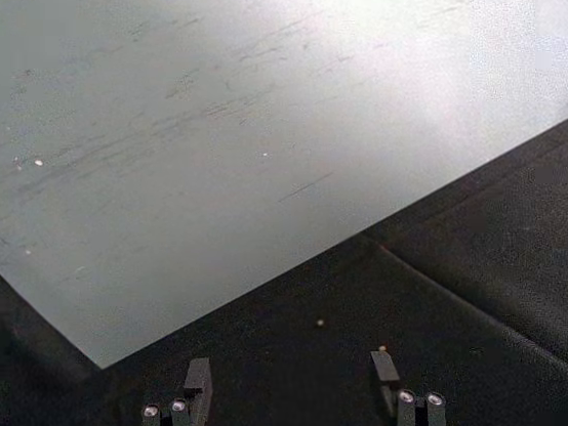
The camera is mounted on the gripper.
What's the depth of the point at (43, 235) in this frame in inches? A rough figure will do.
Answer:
24 in.
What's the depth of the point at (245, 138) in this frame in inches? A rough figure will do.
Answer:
27 in.
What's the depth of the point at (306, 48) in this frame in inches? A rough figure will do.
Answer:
26 in.
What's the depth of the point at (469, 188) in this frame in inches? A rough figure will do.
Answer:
18 in.
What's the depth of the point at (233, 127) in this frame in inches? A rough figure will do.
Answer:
26 in.
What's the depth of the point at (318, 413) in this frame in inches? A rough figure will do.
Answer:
11 in.
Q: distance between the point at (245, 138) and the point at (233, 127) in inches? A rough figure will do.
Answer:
1 in.
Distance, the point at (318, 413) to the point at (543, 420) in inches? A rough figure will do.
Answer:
5 in.
